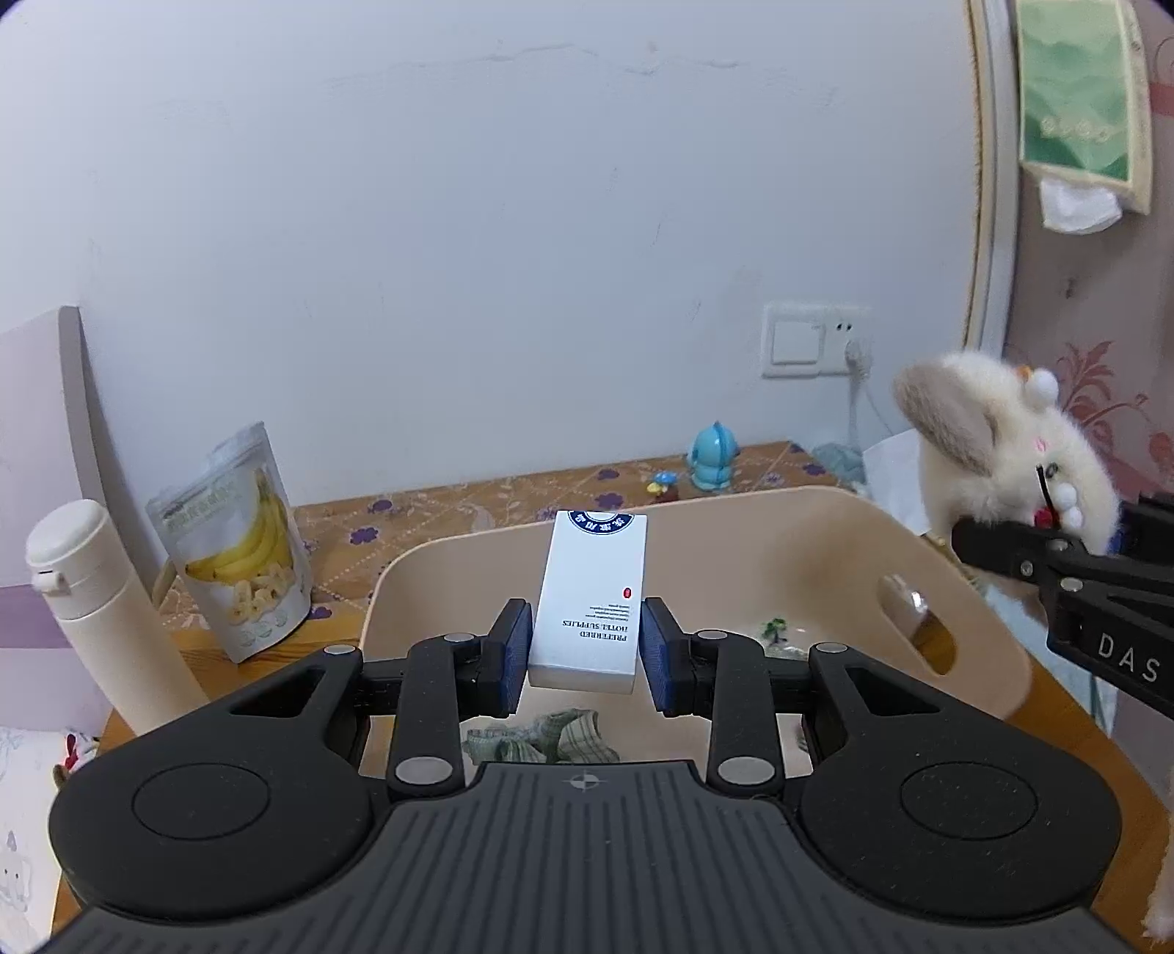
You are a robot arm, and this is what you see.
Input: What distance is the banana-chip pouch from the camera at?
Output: 33.9 cm
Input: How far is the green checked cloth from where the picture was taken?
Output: 24.9 cm
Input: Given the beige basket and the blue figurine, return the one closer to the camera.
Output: the beige basket
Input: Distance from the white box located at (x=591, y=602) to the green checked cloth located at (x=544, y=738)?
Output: 14.4 cm
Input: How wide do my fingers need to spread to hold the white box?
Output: 2.7 cm
